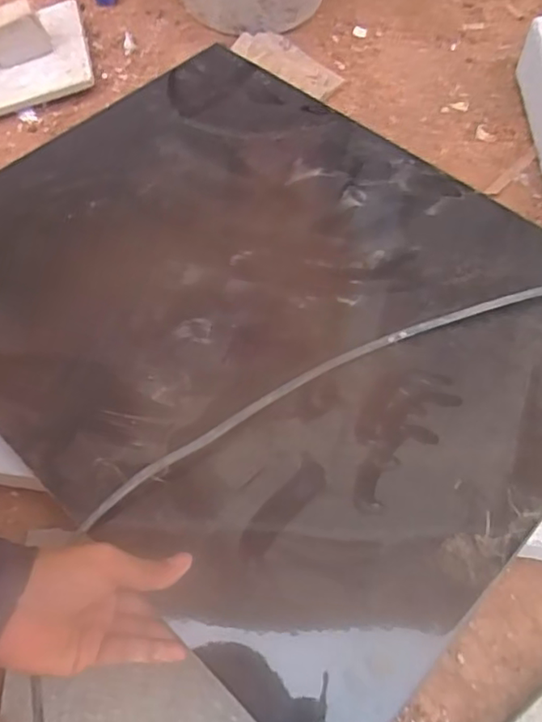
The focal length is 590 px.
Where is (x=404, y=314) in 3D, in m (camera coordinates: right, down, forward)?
(0.115, -0.039, 0.507)

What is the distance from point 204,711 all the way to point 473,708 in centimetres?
21.9

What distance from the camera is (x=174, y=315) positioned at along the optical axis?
518mm

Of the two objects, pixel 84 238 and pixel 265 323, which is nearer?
pixel 265 323

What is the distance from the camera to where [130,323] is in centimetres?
51.6

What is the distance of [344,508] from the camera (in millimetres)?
421

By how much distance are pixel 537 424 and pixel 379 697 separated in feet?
0.77

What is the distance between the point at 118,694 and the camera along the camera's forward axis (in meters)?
0.47

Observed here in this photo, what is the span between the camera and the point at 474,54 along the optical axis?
2.637ft

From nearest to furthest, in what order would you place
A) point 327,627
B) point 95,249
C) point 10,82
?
point 327,627 < point 95,249 < point 10,82

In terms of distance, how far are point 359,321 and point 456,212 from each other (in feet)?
0.54

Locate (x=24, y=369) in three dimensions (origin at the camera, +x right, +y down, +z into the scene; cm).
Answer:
(-20.6, 0.8, 50.3)

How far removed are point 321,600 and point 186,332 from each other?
0.802 ft

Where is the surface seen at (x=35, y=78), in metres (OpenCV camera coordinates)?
(-0.303, -0.364, 0.787)

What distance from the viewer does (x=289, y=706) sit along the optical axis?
1.170ft

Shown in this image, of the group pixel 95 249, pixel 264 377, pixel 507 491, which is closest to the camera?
pixel 507 491

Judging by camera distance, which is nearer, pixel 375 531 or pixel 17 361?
pixel 375 531

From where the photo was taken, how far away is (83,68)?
2.515ft

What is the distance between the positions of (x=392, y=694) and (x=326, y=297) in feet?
1.03

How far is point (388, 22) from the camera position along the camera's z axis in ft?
2.72

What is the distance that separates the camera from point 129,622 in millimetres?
391

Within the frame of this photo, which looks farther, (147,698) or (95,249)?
(95,249)

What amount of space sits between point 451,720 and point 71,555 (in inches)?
13.23
